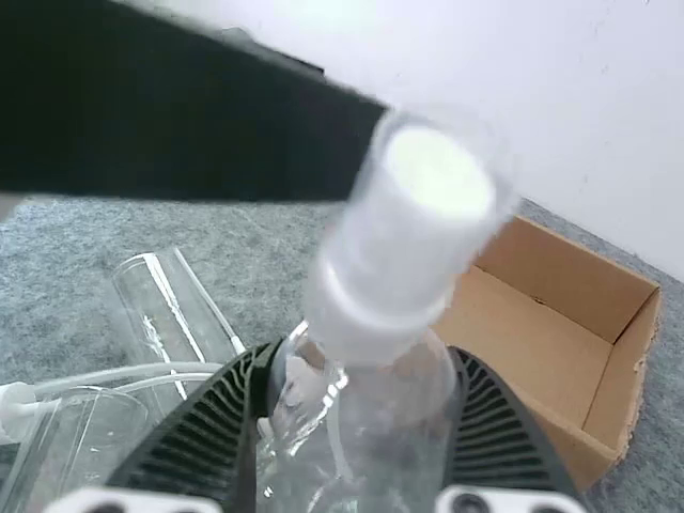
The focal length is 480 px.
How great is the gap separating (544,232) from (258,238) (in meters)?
0.214

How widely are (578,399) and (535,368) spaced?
0.104 ft

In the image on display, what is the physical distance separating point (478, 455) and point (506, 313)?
0.297m

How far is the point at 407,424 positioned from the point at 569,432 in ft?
0.526

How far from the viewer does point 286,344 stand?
112mm

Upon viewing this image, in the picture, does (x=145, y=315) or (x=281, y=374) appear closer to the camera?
(x=281, y=374)

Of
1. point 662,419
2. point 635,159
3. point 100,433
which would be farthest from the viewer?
point 635,159

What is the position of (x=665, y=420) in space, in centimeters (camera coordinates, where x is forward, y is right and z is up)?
(31.4, 20.4, -10.6)

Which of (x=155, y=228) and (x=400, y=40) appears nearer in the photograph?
(x=155, y=228)

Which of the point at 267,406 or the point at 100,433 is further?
the point at 100,433

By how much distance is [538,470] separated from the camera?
0.268ft

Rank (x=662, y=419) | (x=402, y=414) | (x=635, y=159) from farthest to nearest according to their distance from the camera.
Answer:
(x=635, y=159) > (x=662, y=419) > (x=402, y=414)

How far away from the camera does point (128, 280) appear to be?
30.2cm

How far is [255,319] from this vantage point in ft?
0.977

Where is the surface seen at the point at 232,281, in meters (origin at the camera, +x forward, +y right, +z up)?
(0.319, -0.079, -0.016)

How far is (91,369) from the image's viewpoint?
0.251 meters

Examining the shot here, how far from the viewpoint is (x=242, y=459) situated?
9.0 centimetres

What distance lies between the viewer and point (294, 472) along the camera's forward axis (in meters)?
0.109

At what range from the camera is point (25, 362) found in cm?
25.0

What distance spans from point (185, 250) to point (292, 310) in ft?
0.286

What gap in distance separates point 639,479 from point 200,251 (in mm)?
305

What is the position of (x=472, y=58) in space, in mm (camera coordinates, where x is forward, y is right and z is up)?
(528, 132, 218)

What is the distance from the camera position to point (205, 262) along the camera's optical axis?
327 mm
